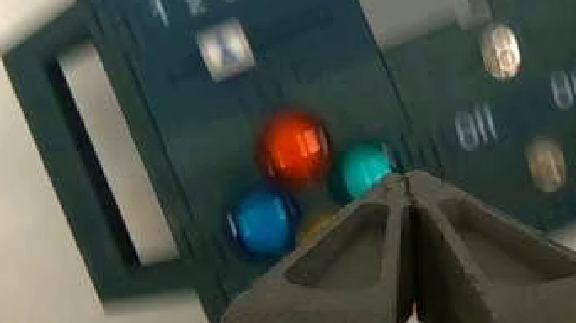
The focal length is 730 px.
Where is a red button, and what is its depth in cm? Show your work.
Pixel: (293, 147)
Opposite edges: (261, 133), (329, 164)
Span in the image = √((329 − 261)² + (164 − 133)²) = 75 px
True span ≈ 3.1 cm
Distance = focal length × true span ÷ span in the image = 730 × 3.1 ÷ 75 = 30.2 cm
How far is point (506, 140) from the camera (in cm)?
32.2
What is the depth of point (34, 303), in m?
0.376
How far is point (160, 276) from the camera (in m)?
0.301
